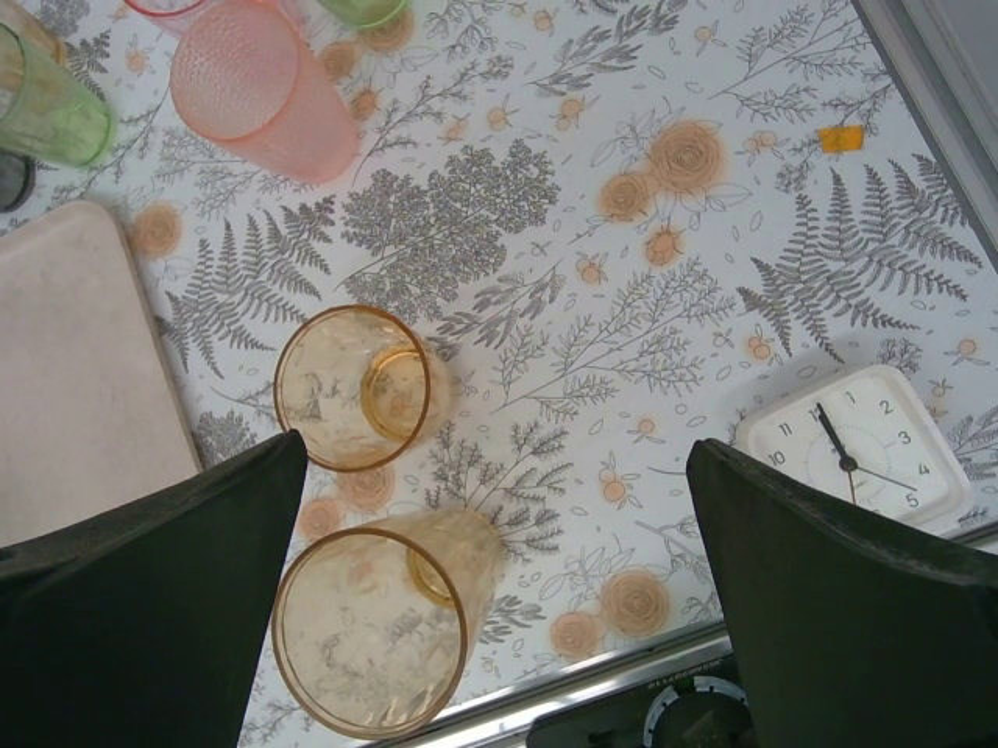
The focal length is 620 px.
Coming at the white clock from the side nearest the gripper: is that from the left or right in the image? left
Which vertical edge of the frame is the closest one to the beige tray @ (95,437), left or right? left
